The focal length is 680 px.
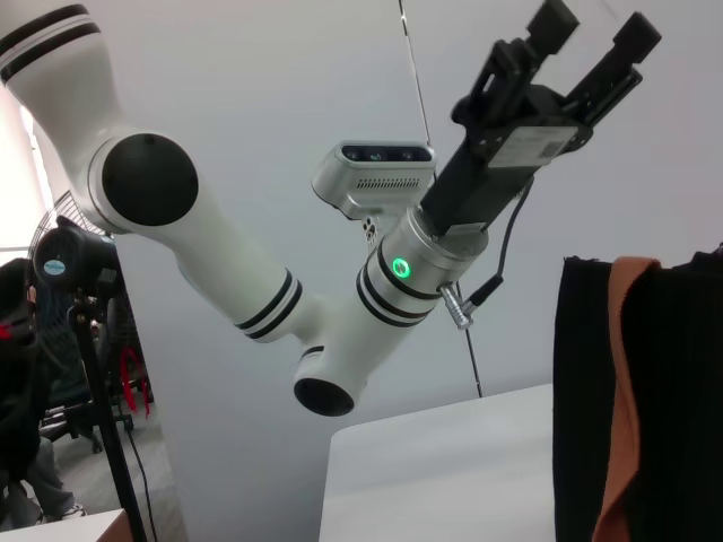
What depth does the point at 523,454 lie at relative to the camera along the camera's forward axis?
0.64 m

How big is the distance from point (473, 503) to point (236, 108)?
519 mm

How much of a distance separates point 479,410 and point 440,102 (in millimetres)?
369

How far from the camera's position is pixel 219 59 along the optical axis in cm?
80.7

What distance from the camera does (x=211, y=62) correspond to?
2.649 feet

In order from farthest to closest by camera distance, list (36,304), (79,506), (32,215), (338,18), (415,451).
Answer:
(32,215) > (79,506) > (36,304) > (338,18) > (415,451)

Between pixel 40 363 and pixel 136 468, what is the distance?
1.875 feet

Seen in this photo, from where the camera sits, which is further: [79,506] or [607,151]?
[79,506]

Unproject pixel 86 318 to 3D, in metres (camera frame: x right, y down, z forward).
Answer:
(-0.642, 0.106, 1.565)

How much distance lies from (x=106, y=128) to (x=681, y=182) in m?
0.68

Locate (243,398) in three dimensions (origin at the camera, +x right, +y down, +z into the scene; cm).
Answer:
(-15.5, 15.5, 84.4)

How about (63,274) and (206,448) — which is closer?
(206,448)

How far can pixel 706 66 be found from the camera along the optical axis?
32.76 inches

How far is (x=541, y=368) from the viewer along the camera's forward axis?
2.833 feet

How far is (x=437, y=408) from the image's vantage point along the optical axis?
2.733 ft

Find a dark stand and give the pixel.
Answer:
(102, 418)

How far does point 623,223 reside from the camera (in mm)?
849

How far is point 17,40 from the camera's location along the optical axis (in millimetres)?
407
